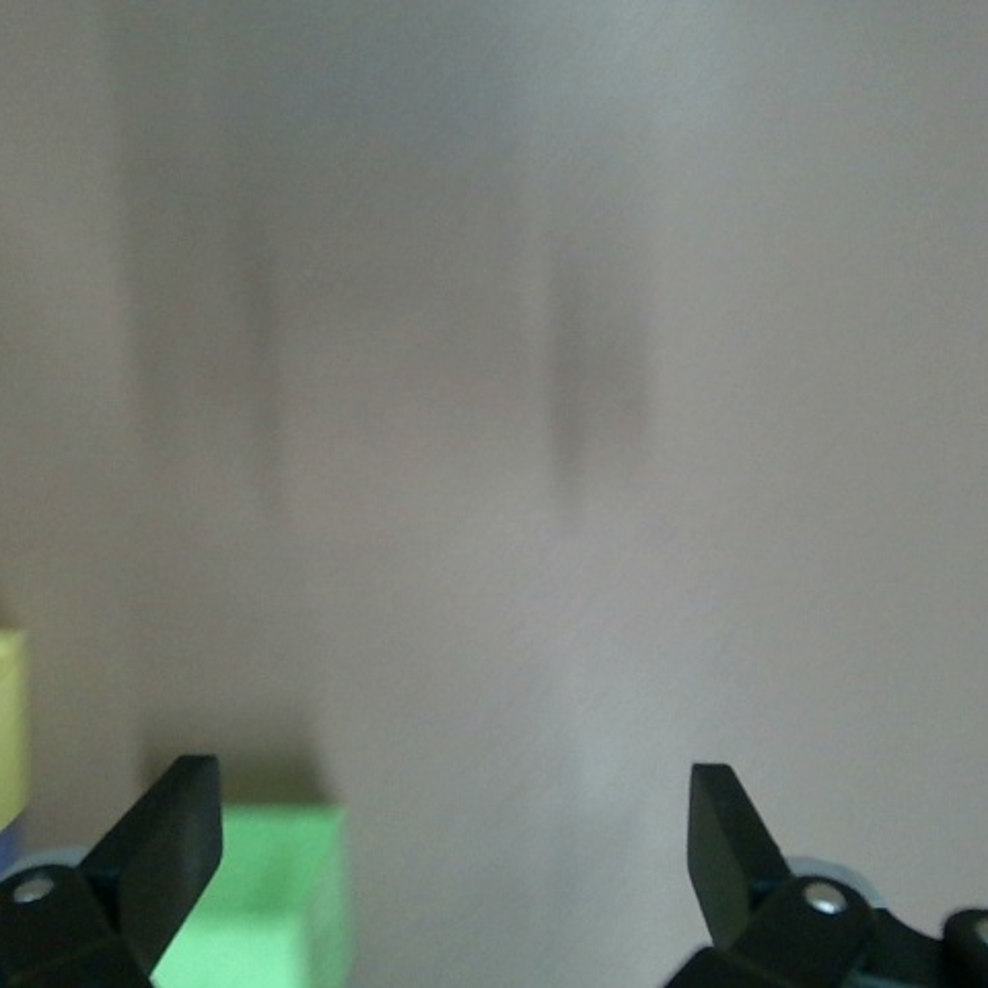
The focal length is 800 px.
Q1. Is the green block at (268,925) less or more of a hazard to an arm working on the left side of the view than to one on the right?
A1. More

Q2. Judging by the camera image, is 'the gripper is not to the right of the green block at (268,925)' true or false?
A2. False

